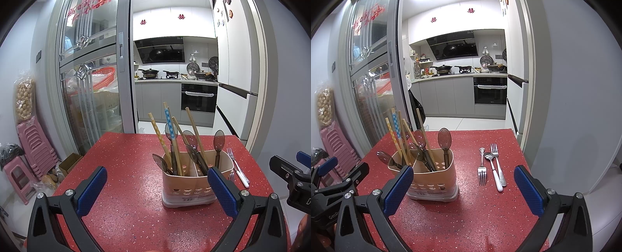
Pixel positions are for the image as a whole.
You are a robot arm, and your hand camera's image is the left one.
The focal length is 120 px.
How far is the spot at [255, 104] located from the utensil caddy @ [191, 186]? 58.2 cm.
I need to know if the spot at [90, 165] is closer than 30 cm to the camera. No.
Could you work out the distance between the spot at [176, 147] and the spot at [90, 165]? 36.1 cm.
